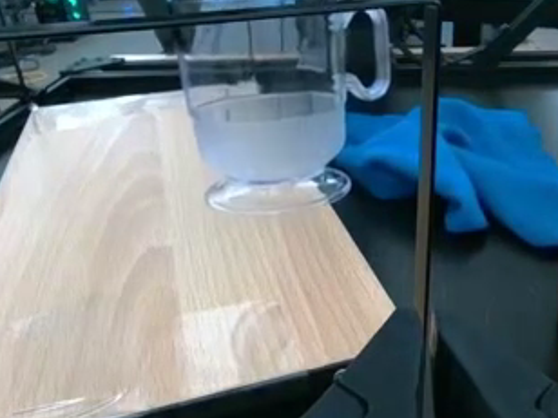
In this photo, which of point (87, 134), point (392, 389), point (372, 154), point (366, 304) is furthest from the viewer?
point (87, 134)

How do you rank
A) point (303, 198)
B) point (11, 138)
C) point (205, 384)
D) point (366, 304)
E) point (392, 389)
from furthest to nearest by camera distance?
point (11, 138) > point (303, 198) > point (366, 304) > point (205, 384) > point (392, 389)

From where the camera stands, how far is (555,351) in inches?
11.24

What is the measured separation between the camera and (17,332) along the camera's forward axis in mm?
288

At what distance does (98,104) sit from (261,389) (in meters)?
0.427

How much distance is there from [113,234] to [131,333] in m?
0.099

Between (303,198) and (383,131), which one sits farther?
(383,131)

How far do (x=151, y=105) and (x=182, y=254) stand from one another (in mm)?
279

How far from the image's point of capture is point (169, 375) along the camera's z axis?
9.80 inches

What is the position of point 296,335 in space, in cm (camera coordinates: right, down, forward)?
(0.8, 5.7, 26.1)

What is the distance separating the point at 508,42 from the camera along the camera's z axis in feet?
2.312

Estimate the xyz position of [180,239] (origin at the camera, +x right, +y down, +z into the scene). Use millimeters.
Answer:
(-54, 18, 346)

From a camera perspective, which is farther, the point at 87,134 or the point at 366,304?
the point at 87,134

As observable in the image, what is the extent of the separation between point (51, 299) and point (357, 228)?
20.4cm

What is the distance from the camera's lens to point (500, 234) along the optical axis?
0.391m

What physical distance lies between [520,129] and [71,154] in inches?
14.78

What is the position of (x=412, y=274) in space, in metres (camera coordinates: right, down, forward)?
(0.085, 0.041, 0.363)

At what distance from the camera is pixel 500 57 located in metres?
0.715

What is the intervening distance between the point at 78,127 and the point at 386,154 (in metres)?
0.270

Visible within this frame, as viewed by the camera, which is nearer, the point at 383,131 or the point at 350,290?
the point at 350,290

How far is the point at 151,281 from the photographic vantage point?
1.023ft

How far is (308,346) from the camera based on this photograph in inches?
9.96

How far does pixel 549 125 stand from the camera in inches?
21.99
